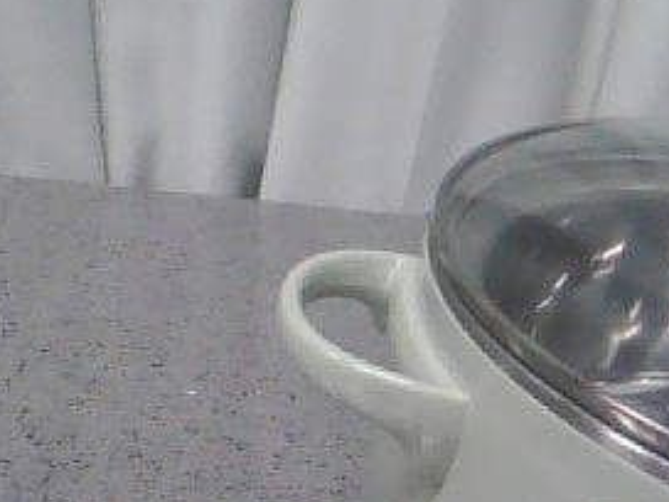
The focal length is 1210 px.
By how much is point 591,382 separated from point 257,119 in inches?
16.78

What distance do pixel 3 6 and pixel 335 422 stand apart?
27.4 centimetres

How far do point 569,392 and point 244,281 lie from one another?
1.149ft

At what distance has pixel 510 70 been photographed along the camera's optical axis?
2.113 feet

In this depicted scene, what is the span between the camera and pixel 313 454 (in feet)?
1.529

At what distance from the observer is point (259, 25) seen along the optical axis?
0.628m

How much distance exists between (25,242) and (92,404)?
143mm

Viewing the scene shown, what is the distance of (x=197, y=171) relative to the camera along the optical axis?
26.29 inches

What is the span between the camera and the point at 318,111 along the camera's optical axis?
64.5 centimetres

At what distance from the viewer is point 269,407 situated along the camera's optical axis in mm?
493

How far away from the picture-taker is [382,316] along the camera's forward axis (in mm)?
331

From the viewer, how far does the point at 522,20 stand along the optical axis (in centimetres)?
63.3

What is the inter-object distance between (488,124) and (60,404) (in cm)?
29.1

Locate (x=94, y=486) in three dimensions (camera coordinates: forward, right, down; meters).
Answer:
(0.433, -0.085, 0.083)

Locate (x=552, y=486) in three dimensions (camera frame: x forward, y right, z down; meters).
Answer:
(0.249, 0.046, 0.049)

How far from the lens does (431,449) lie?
27.7 cm

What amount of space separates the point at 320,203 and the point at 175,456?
0.806ft

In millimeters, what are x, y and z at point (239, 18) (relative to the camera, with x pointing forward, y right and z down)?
(621, -47, -116)
